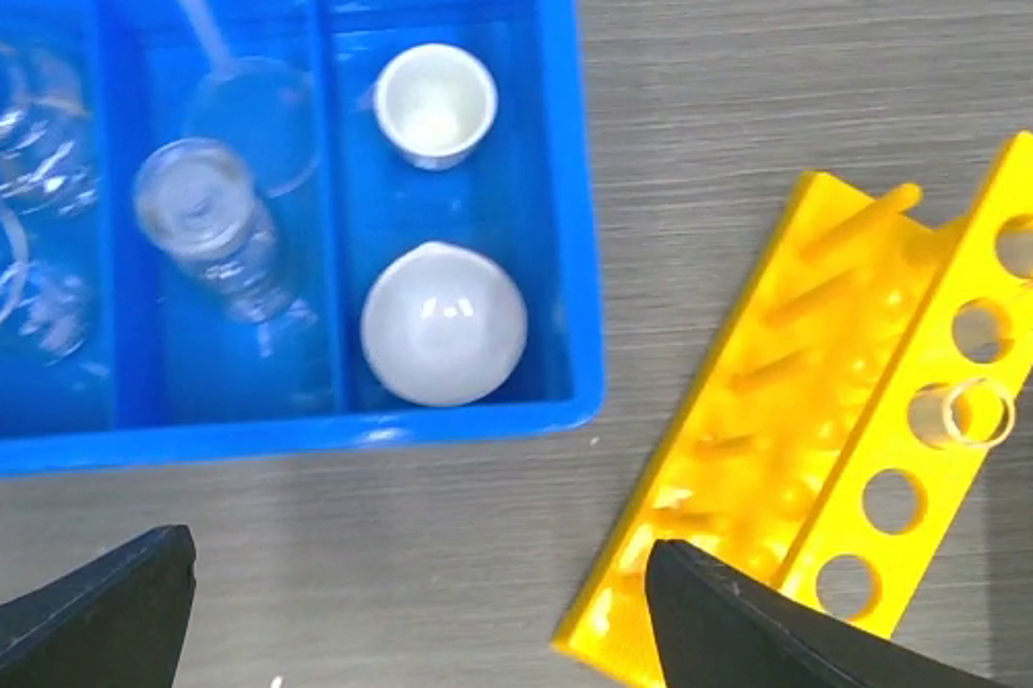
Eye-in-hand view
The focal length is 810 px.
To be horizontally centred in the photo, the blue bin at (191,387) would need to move right.
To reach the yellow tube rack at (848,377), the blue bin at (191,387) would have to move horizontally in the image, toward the right.
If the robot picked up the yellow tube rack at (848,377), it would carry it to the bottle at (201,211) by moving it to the left in the frame.
